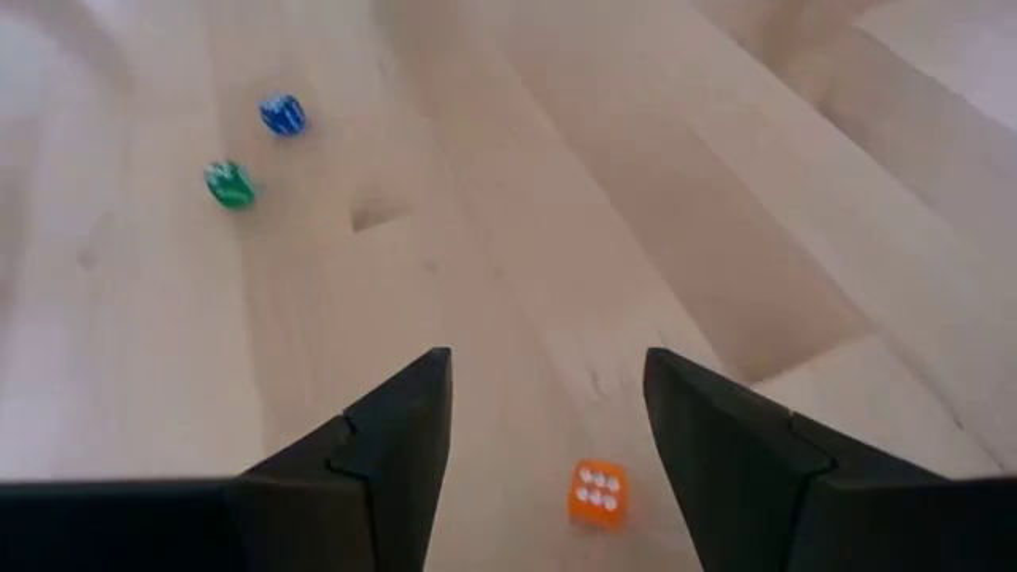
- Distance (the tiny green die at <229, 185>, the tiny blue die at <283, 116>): 4 centimeters
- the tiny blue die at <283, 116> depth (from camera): 23 centimeters
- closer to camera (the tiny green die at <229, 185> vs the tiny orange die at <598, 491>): The tiny orange die
